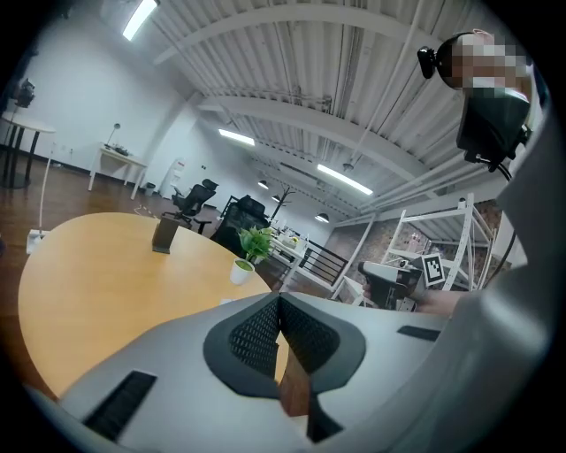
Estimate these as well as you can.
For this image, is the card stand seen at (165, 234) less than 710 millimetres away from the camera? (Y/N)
Y
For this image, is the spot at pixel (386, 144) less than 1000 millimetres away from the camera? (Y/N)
N
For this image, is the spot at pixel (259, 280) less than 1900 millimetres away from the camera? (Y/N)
Y
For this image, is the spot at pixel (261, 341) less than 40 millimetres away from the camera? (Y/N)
N
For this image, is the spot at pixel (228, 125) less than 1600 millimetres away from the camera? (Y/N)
N
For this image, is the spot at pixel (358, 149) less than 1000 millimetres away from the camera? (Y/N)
N
